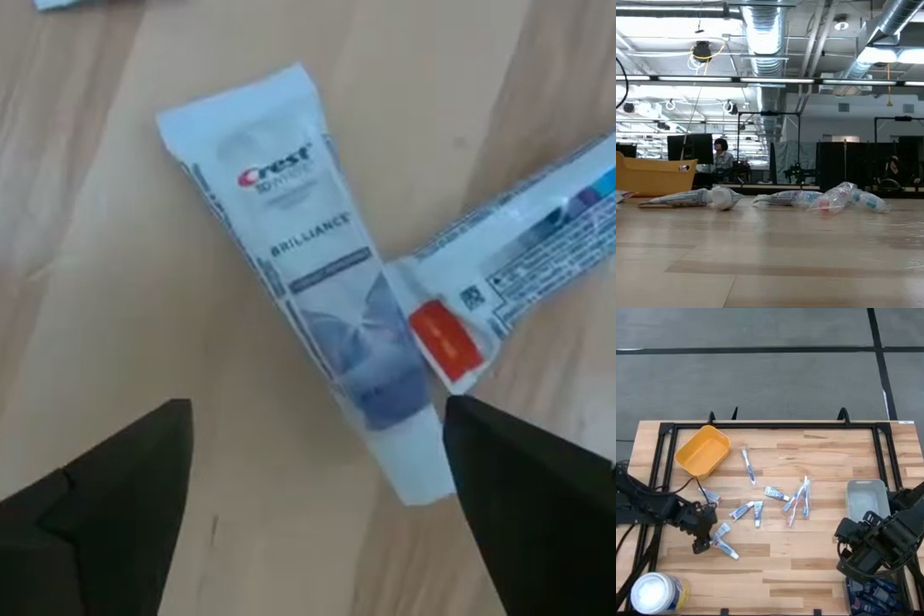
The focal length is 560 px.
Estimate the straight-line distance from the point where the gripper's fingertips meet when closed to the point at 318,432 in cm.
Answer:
3.4

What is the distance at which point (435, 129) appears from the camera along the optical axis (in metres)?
0.148

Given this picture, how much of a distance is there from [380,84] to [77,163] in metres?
0.077

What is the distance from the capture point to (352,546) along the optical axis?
0.146m

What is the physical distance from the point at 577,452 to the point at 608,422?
10.0cm

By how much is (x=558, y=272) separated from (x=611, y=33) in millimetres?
81

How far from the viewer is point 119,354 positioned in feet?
0.418

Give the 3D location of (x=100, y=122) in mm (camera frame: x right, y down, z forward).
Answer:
(-48, -43, 124)

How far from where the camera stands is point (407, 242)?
0.481 ft

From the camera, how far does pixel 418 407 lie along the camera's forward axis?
129mm

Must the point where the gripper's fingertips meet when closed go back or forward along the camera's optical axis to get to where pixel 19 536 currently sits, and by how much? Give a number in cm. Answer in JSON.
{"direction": "back", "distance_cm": 5.5}

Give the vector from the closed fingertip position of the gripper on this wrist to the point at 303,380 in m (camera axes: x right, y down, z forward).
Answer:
(-0.005, -0.002, 0.031)

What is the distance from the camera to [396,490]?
14.8cm

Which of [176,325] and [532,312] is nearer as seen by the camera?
[176,325]

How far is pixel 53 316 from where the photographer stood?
123 millimetres

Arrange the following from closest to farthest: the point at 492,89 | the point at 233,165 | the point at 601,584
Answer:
1. the point at 601,584
2. the point at 233,165
3. the point at 492,89

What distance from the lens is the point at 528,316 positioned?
15.8cm

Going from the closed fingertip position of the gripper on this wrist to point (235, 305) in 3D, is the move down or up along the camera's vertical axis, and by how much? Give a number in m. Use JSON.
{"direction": "up", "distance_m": 0.021}

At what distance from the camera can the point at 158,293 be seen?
0.130 m

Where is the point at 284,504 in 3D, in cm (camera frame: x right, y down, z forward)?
(-0.6, 5.0, 14.0)

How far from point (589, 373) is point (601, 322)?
1.5 cm

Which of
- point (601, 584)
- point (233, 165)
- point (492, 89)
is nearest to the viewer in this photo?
point (601, 584)

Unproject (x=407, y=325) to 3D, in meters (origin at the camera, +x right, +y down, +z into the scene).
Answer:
(0.022, 0.004, 0.127)

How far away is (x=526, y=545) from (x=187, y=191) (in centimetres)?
10.0

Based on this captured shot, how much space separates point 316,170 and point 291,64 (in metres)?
0.033

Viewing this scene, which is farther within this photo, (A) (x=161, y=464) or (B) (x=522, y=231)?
(B) (x=522, y=231)
